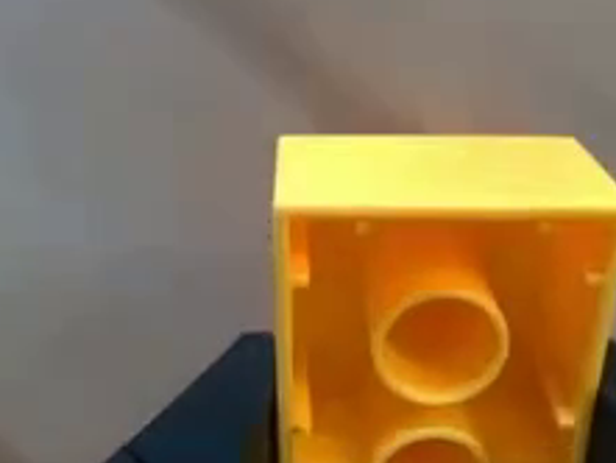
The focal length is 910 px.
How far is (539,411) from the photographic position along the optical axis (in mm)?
94

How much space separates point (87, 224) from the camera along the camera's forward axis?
0.124 m

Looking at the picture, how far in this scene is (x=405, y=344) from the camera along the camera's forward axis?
0.090 meters

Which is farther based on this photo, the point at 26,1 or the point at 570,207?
the point at 26,1

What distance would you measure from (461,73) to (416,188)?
37 millimetres

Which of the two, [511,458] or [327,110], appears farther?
[327,110]

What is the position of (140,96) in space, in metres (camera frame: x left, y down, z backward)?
(0.022, -0.018, -0.118)

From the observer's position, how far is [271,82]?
0.118 m

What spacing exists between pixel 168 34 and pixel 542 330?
0.060 meters

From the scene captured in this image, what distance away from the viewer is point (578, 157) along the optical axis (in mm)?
96

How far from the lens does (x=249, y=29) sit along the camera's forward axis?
0.380 ft

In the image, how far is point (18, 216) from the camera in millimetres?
123

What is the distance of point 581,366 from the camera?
85mm

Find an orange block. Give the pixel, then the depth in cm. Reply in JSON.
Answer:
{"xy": [447, 324], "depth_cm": 9.0}

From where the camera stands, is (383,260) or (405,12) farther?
(405,12)

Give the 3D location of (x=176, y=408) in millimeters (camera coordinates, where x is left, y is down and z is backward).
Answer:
(12, 16, -83)

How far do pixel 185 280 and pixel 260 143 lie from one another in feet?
0.074
